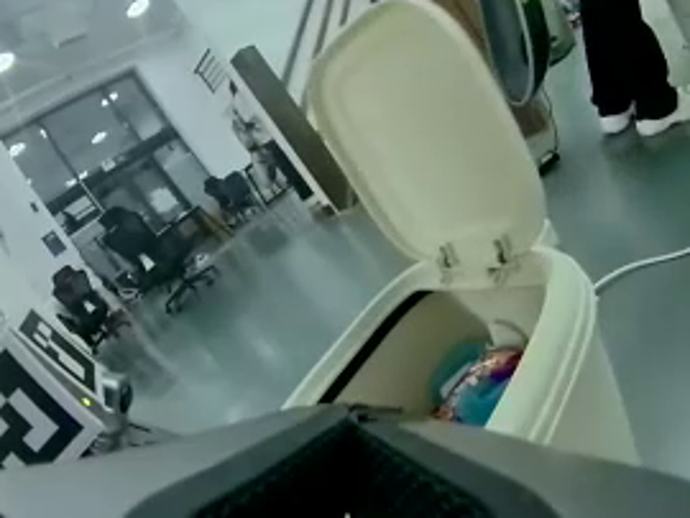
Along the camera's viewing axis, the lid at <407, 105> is 32.1 centimetres out.
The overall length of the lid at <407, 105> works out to 24.1 centimetres.
